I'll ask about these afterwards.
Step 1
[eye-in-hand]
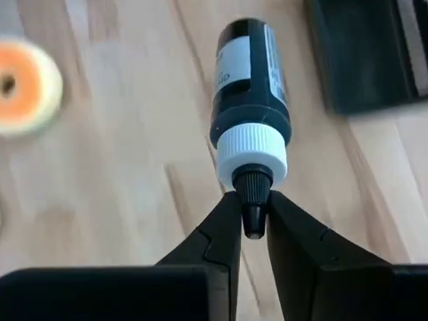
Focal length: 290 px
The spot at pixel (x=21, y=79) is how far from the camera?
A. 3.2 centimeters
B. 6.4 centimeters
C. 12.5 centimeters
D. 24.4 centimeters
D

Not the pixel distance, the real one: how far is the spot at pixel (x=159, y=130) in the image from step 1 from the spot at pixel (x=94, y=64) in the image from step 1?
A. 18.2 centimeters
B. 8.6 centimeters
B

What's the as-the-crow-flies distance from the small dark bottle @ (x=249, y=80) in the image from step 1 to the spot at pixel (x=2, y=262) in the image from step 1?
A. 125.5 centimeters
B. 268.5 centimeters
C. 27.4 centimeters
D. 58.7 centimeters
C

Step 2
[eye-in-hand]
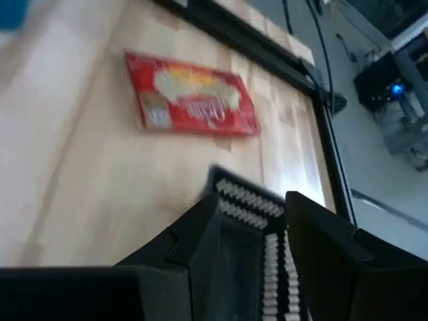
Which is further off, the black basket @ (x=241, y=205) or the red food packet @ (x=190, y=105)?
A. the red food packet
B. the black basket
A

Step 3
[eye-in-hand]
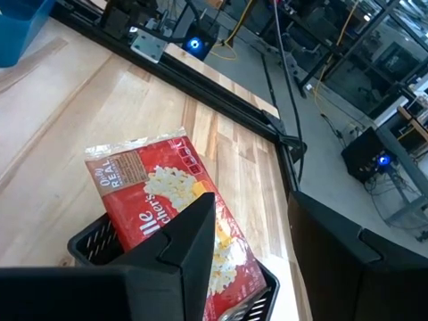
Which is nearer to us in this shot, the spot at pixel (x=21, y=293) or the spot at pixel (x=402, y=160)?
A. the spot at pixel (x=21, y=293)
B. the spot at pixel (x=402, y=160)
A

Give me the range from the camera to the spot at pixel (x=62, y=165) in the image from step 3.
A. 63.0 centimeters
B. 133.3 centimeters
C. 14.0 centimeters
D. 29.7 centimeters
D

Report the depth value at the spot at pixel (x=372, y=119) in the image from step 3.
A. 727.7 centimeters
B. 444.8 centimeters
B

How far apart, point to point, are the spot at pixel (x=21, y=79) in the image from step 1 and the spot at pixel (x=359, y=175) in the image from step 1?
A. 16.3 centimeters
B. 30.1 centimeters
B

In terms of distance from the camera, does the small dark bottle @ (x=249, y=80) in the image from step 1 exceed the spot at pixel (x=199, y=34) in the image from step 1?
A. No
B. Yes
A

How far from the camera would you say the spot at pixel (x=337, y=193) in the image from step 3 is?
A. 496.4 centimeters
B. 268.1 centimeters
B

